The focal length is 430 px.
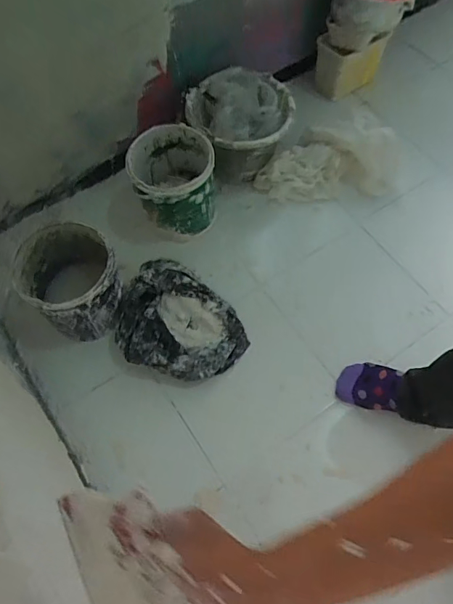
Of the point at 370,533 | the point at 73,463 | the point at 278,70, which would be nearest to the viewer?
the point at 370,533

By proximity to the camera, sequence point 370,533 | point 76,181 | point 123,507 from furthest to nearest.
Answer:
point 76,181
point 123,507
point 370,533

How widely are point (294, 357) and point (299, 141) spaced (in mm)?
532

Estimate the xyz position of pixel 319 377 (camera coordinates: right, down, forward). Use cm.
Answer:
(19.3, 15.8, 89.6)

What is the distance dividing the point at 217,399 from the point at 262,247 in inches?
15.54

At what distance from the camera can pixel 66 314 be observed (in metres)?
0.791

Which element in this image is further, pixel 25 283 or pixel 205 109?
pixel 205 109

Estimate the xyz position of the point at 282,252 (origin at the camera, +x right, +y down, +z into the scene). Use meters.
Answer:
(0.138, -0.122, 1.054)

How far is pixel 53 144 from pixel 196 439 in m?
0.821

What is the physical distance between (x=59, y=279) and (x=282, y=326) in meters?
0.501

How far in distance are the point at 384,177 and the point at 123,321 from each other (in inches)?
28.29

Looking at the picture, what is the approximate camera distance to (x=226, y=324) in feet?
3.050

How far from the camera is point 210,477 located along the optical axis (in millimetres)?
799

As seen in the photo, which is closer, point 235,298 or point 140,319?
point 140,319

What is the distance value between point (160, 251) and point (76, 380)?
35.5cm

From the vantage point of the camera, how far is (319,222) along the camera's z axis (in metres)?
1.050

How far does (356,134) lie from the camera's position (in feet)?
3.337

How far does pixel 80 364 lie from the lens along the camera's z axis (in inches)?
35.25

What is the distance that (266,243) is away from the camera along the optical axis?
3.473 ft

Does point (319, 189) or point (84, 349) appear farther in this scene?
point (319, 189)

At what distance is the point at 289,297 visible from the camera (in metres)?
1.026

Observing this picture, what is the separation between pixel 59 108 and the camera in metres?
1.052

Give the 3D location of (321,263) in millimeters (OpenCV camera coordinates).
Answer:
(231, -93, 1052)
